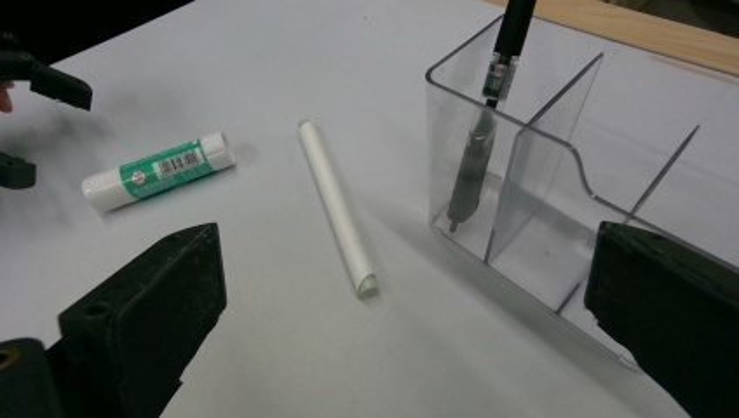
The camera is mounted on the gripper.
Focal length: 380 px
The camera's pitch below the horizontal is 53°.
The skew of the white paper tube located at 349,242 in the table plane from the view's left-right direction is 70°.
